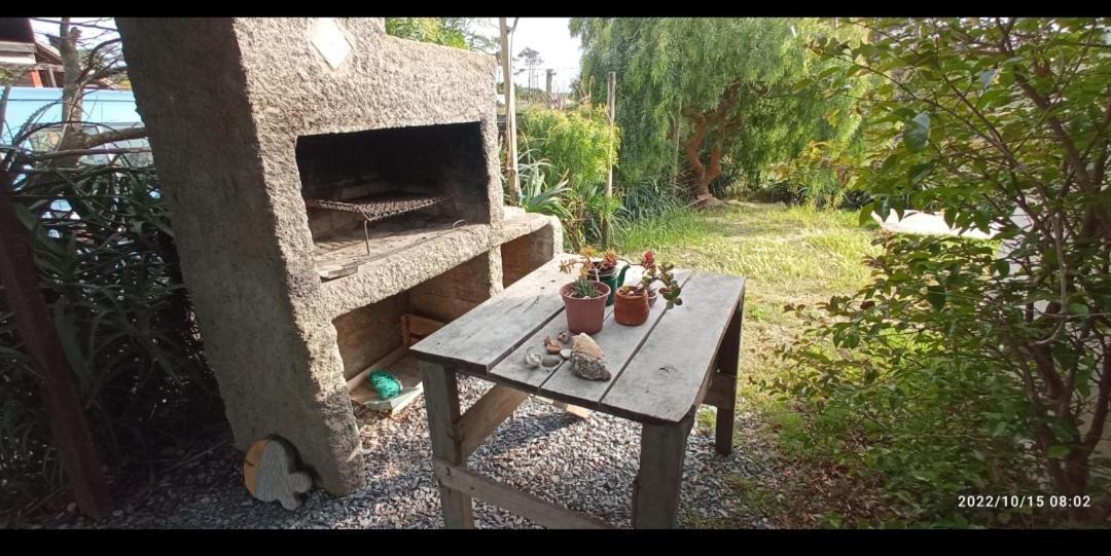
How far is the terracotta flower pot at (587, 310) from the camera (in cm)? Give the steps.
Edge pixels: (587, 279), (587, 335)
Actual size ≈ 19.5 cm
Apparent size = 335 - 279 = 56 px
Focal length ≈ 490 px
Distance from the camera = focal length * actual size / apparent size = 490 * 19.5 / 56 = 170.6 cm
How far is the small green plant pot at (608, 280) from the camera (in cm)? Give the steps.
Edge pixels: (616, 266), (607, 305)
Actual size ≈ 15.8 cm
Apparent size = sqrt((616 - 607)^2 + (305 - 266)^2) = 40 px
Distance from the camera = focal length * actual size / apparent size = 490 * 15.8 / 40 = 193.6 cm
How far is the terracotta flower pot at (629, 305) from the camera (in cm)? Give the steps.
Edge pixels: (629, 289), (629, 326)
Actual size ≈ 13.8 cm
Apparent size = 326 - 289 = 37 px
Distance from the camera = focal length * actual size / apparent size = 490 * 13.8 / 37 = 182.8 cm
